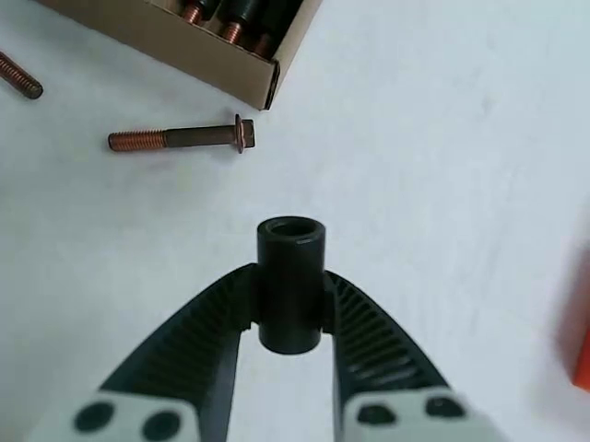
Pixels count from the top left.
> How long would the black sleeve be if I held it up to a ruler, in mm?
44
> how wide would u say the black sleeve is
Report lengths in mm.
20
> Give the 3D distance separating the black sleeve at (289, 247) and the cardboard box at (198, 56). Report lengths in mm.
135
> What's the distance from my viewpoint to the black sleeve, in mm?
119
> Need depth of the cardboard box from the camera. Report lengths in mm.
208
